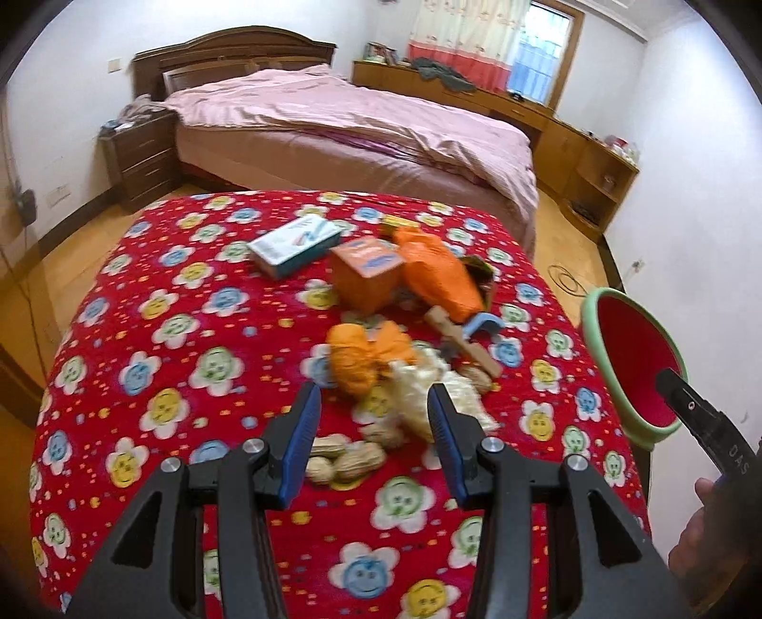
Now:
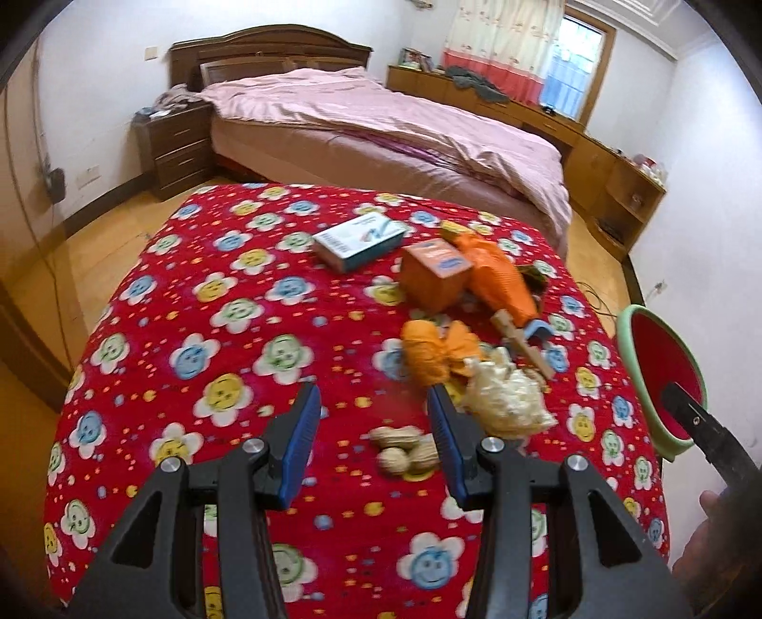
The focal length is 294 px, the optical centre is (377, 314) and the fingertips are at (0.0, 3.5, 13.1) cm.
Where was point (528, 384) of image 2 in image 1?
[464, 385]
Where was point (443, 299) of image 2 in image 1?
[374, 299]
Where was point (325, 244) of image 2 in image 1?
[257, 252]
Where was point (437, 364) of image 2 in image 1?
[361, 370]
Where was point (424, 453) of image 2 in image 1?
[349, 461]
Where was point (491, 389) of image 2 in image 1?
[412, 395]
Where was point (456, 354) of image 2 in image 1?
[384, 357]
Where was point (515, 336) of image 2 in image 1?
[452, 334]
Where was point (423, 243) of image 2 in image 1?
[353, 242]
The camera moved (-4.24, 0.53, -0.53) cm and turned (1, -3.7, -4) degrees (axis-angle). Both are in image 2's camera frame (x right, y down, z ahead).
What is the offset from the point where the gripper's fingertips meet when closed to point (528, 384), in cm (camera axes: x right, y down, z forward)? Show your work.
Match in image 1: (464, 385)
Lens distortion: too large to triangulate
Estimated depth ≈ 18.0 cm
Right of the camera ≈ 10.5 cm
Down from the camera ≈ 4.8 cm
Offset = (right, down, depth) − fingertips = (10.5, 4.8, 18.0) − (0.0, 3.5, 13.1) = (10.5, 1.3, 4.9) cm
Between the fingers? no
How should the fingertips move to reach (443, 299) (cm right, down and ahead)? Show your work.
Match in image 1: (374, 299)
Lens distortion: small
Without the rotation = (374, 299) rotated by (-1, 3.7, 4) degrees = (394, 305)
Parallax in x = 394 − 443 = -49 px
Pixels from centre = 394 − 377 = 17 px
Depth = (focal length × move right − pixels from centre × move ahead) ÷ parallax = (294 × (-4.24) − 17 × (-0.53)) ÷ (-49) = (-1246.56 − (-9.01)) ÷ (-49) = -1237.55 ÷ (-49) = 25.3 cm
Right of the camera ≈ 5.8 cm
Down from the camera ≈ -1.4 cm
Offset = (right, down, depth) − fingertips = (5.8, -1.4, 25.3) − (0.0, 3.5, 13.1) = (5.8, -4.9, 12.2) cm
Between the fingers? no
